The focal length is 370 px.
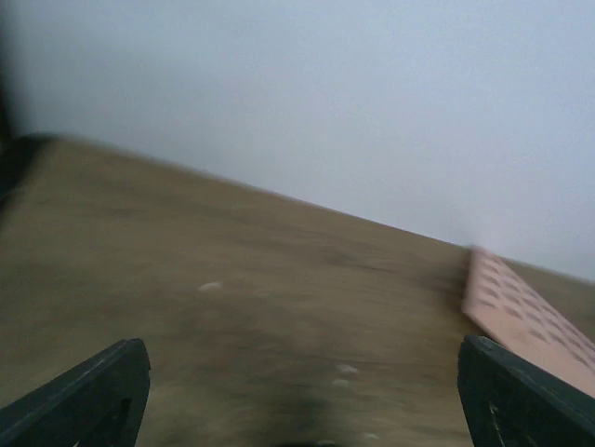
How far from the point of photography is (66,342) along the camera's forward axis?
32.7 centimetres

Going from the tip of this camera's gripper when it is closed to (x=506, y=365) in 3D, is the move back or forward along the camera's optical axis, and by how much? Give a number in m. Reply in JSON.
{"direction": "back", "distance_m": 0.021}

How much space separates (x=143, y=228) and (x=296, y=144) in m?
0.212

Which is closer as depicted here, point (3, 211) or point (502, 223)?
point (3, 211)

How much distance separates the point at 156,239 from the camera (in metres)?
0.421

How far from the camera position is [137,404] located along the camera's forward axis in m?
0.089

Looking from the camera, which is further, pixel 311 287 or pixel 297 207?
pixel 297 207

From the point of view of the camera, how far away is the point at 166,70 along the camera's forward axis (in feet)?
1.264

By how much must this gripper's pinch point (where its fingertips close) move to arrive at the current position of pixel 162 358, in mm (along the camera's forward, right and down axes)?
(257, -136, 94)

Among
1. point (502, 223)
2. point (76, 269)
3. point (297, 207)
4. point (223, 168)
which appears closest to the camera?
point (76, 269)

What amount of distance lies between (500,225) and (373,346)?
0.333 metres

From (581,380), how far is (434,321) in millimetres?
228

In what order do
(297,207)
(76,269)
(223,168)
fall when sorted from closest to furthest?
(76,269) < (223,168) < (297,207)

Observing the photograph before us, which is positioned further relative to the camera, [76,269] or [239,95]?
[239,95]

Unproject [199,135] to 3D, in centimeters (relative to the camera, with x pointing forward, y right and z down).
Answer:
(45.4, -12.7, -11.4)

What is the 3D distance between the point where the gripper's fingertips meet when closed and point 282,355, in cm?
32.7

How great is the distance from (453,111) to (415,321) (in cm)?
28.2

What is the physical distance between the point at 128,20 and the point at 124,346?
36.6cm

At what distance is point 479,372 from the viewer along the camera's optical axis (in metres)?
0.084

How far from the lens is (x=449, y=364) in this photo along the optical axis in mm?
491

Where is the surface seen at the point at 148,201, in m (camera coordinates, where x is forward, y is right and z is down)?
(0.446, -0.188, -0.031)

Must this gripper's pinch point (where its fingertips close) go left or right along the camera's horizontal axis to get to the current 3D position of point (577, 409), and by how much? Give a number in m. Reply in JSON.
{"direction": "right", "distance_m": 0.044}

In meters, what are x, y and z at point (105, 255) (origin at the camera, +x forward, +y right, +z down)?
(0.387, -0.209, 0.031)

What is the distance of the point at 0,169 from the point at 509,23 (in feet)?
1.849

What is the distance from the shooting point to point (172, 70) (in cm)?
38.5

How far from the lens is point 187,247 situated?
0.433 m

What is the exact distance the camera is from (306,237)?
0.518 metres
